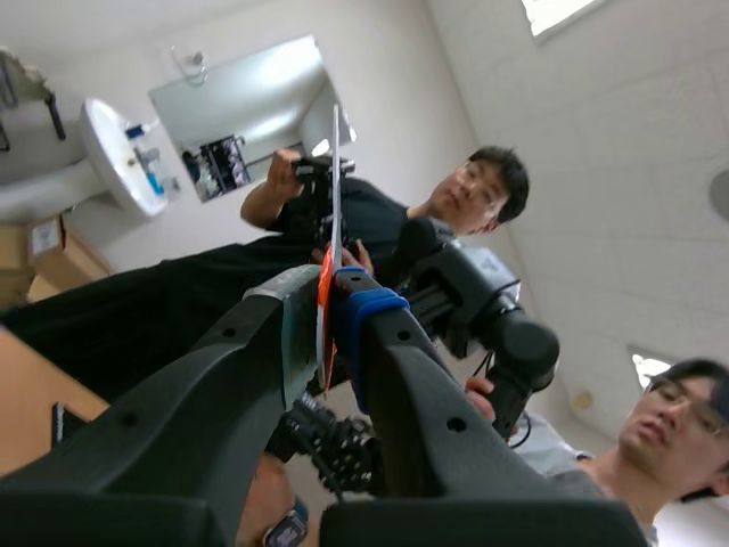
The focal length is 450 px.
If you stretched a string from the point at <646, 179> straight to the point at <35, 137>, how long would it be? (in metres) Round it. 2.55 m
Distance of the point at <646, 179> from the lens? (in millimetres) 1523 mm
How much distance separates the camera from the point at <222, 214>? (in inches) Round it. 90 in
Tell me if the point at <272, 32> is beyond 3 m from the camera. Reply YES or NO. NO
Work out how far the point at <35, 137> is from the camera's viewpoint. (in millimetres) 2014 mm
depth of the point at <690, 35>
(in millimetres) 1170 mm
